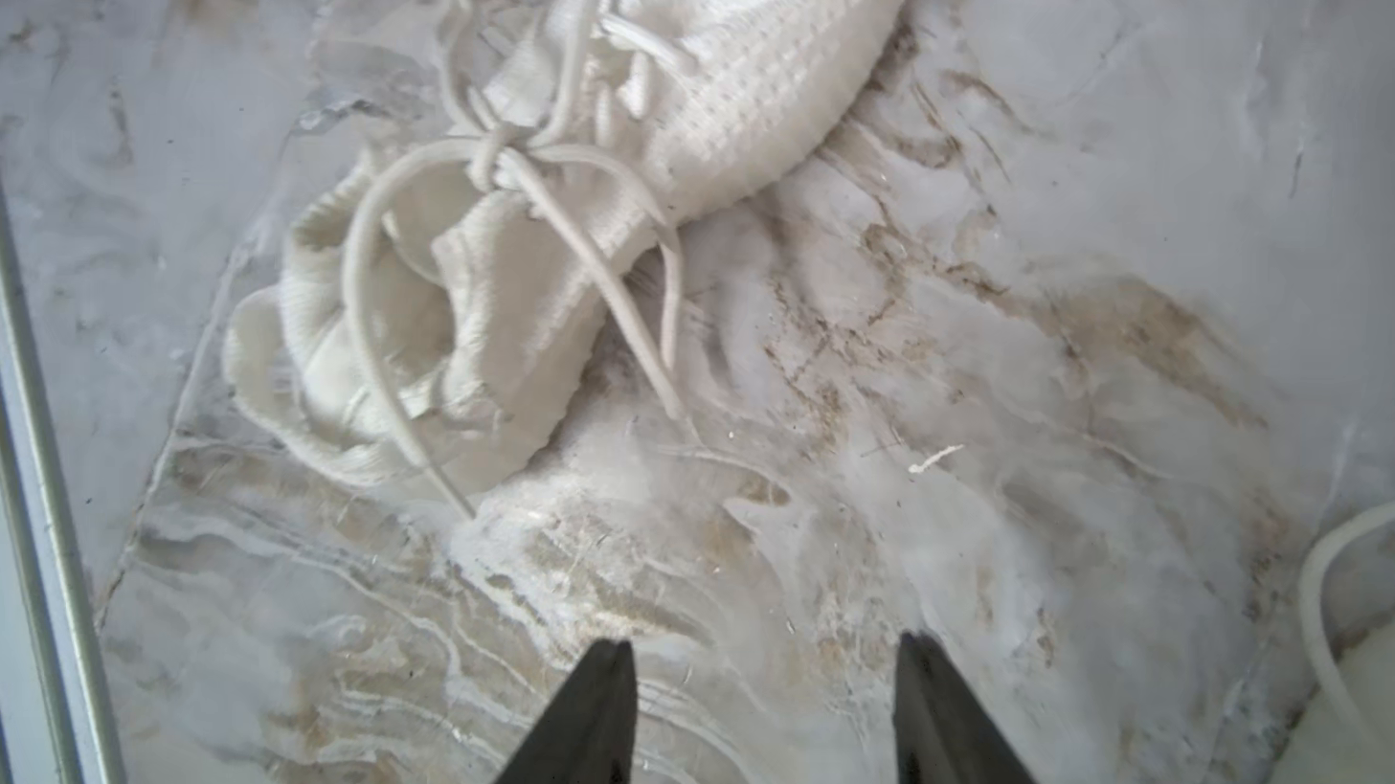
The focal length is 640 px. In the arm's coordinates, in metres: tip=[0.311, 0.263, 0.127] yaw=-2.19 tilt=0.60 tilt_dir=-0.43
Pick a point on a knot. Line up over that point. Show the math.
Knot: at (507, 132)
Going straight down, the gripper lands at: (814, 520)
Gap right in the image: about -0.071 m
Gap up in the image: about 0.097 m
Image right, in the arm's axes = (cos(yaw), sin(yaw)) = (cos(-2.19), sin(-2.19)) = (-0.580, -0.814)
Image up, in the arm's axes = (-sin(yaw), cos(yaw)) = (0.814, -0.580)
Move = gap right * image right + gap up * image up = -0.071 * (-0.580, -0.814) + 0.097 * (0.814, -0.580) = (0.120, 0.002) m
Target = tip + move = (0.311, 0.263) + (0.120, 0.002) = (0.431, 0.265) m
Distance to move = sqrt(0.120^2 + 0.002^2) = 0.120 m
Lined up already (within 0.02 m)? 0.120 >= 0.02, so no
